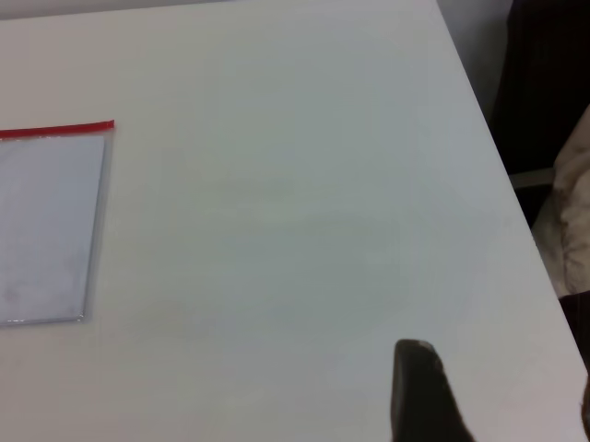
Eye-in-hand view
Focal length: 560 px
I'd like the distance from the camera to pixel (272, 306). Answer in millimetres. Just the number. 511
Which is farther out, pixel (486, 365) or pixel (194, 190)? pixel (194, 190)
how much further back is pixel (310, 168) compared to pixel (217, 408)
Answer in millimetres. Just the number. 137
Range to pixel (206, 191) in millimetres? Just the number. 584
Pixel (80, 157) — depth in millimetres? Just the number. 607
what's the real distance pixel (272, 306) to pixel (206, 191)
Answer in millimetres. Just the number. 149
